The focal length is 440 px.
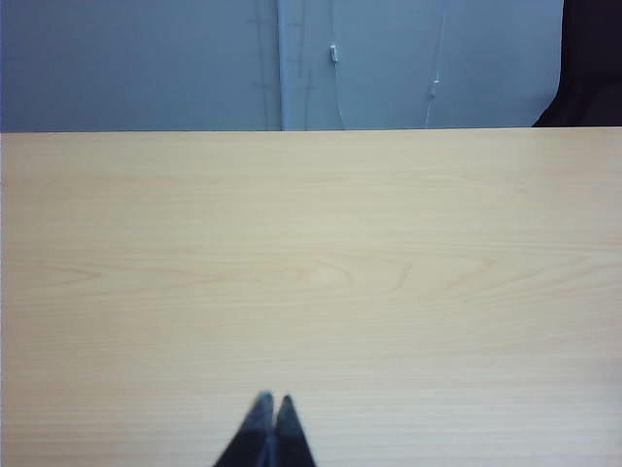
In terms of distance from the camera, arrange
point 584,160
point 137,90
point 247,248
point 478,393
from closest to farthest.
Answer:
1. point 478,393
2. point 247,248
3. point 584,160
4. point 137,90

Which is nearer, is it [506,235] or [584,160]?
[506,235]

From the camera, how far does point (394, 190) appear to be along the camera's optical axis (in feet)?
1.744

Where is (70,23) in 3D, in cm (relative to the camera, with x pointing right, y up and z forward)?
(-97.7, 82.8, 173.7)

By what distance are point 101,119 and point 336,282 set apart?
1.912m

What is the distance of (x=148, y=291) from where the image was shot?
1.207 feet

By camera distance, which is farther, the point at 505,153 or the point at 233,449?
the point at 505,153

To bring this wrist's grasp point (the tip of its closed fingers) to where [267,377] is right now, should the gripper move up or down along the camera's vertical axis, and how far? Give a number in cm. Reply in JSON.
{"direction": "down", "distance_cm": 5.5}

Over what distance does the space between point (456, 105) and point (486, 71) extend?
179mm

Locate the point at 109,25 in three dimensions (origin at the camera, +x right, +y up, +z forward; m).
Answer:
(-0.829, 0.825, 1.751)

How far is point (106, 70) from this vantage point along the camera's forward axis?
6.025 feet

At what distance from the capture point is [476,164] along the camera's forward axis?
0.599 metres

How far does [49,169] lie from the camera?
0.584 metres

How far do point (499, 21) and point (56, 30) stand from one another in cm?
177.4

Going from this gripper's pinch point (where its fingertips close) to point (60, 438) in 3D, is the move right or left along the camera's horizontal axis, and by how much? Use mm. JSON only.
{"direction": "left", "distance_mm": 139}

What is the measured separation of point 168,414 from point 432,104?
1.929 metres

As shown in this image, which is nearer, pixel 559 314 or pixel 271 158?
pixel 559 314

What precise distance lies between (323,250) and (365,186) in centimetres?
15.1

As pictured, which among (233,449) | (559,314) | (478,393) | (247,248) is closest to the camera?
(233,449)

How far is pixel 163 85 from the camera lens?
1.881 metres

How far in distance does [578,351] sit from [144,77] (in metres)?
1.949

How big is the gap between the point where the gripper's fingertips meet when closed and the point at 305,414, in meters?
0.184

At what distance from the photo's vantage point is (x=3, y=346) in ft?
1.030

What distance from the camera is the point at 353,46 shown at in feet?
6.041

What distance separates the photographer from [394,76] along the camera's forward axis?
190.5cm

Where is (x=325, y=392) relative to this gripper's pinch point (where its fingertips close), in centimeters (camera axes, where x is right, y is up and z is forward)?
(1.3, -6.2, 18.5)

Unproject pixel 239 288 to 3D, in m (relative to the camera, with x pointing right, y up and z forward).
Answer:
(-0.067, -0.045, 0.370)
